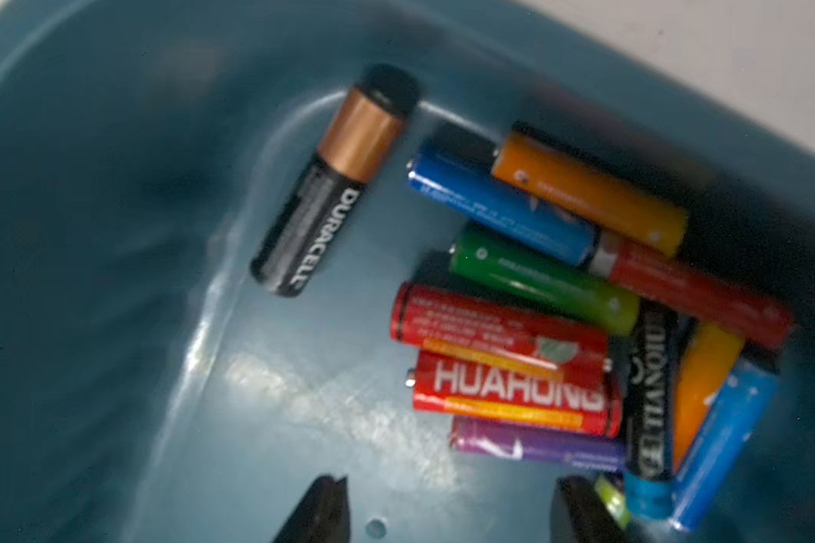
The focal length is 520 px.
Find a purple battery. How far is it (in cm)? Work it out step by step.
Position in the image: (479, 436)
Edges: (450, 432), (624, 458)
Apparent span = sqrt((624 - 450)^2 + (458 - 432)^2) = 176 px
True span: about 4.1 cm
Distance from the camera = focal length * true span / apparent span = 520 * 4.1 / 176 = 12.1 cm
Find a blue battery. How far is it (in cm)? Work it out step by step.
Position in the image: (510, 211)
Edges: (410, 162), (591, 251)
Apparent span = sqrt((591 - 410)^2 + (251 - 162)^2) = 202 px
True span: about 4.3 cm
Distance from the camera = focal length * true span / apparent span = 520 * 4.3 / 202 = 11.1 cm
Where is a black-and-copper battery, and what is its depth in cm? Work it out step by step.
Position in the image: (367, 125)
Edges: (307, 164), (361, 195)
Apparent span = sqrt((361 - 307)^2 + (195 - 164)^2) = 62 px
True span: about 1.4 cm
Distance from the camera = focal length * true span / apparent span = 520 * 1.4 / 62 = 11.7 cm
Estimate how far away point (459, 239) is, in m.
0.12
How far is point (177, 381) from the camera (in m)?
0.14
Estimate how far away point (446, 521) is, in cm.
14.1
